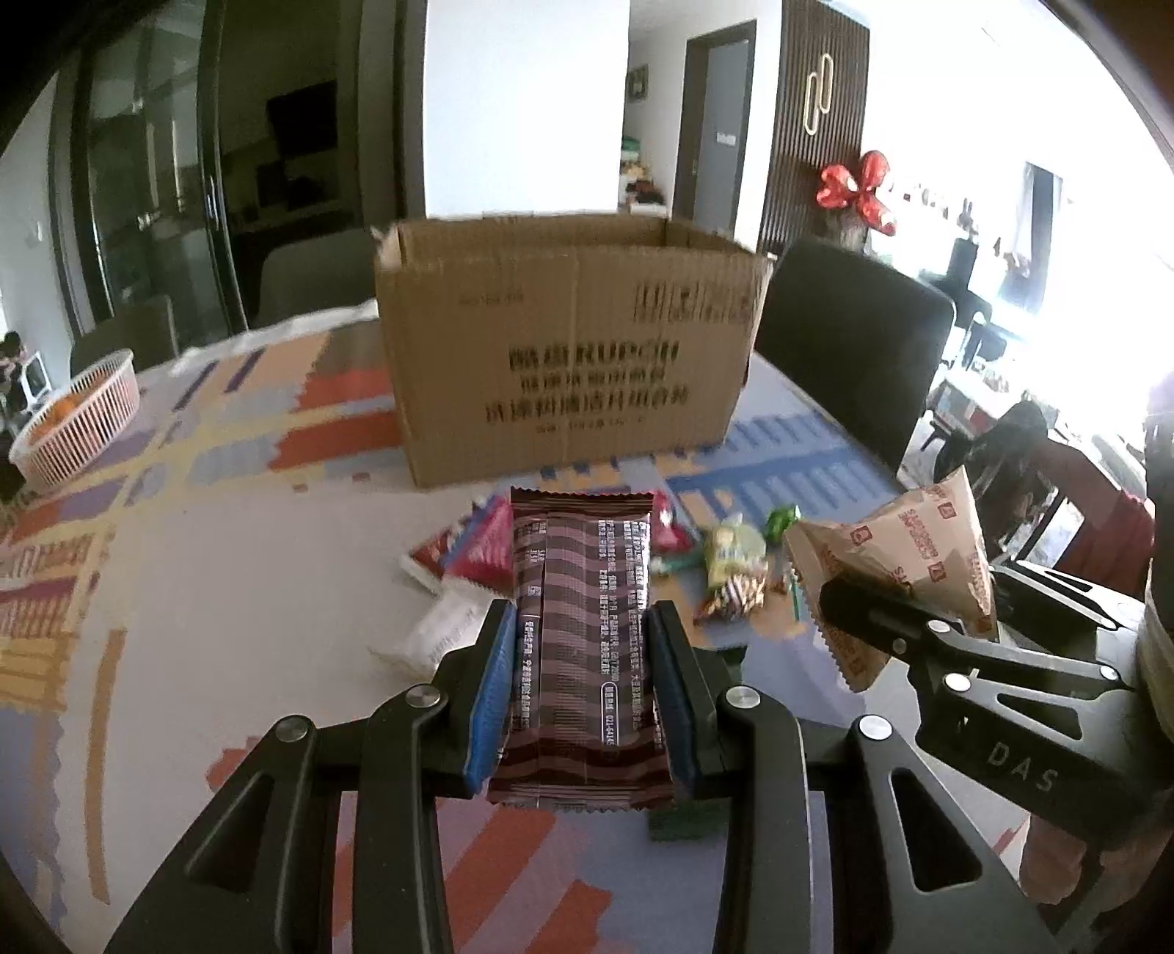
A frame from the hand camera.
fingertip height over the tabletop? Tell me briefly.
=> I'd estimate 8.2 cm.
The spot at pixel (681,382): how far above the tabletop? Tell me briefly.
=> Its height is 6.1 cm.
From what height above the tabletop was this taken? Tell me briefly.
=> It's 19.7 cm up.
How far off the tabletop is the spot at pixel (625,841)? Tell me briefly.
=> It's 0.0 cm up.
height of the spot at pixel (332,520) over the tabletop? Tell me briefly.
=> It's 0.0 cm up.
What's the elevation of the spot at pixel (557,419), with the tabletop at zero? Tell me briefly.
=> It's 4.2 cm up.
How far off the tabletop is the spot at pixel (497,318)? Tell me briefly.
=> It's 11.3 cm up.
